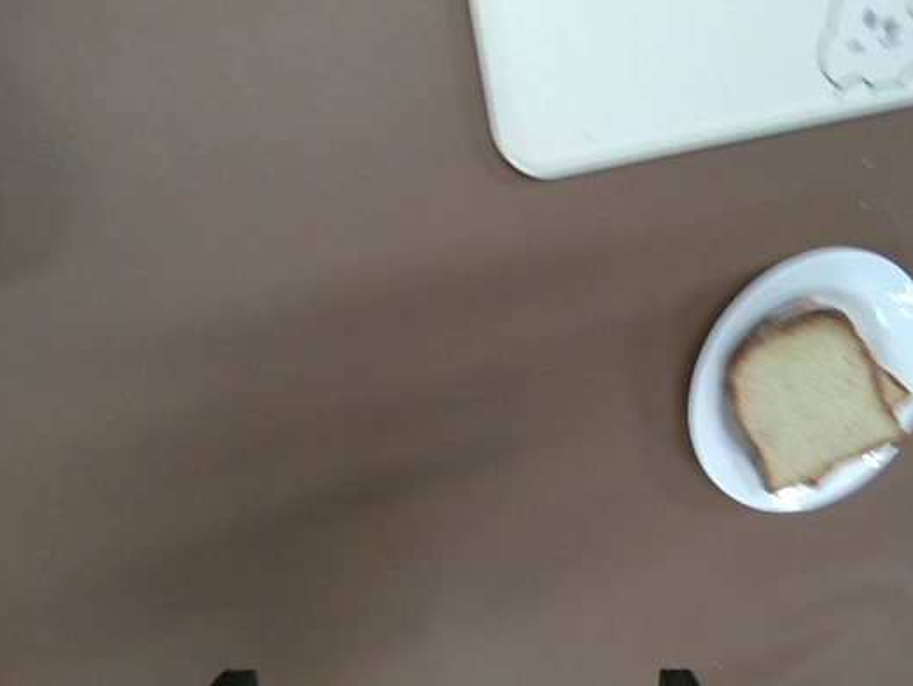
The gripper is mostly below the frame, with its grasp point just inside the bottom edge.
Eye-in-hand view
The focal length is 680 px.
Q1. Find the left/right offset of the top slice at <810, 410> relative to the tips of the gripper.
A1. 9.7 in to the right

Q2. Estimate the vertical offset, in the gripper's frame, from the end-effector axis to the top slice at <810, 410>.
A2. 1.7 in up

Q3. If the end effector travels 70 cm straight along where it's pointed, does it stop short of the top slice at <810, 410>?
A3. no

